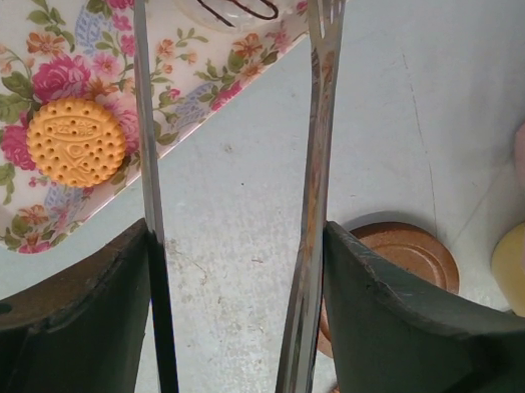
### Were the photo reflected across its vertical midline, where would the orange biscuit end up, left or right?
right

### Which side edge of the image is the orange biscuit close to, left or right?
left

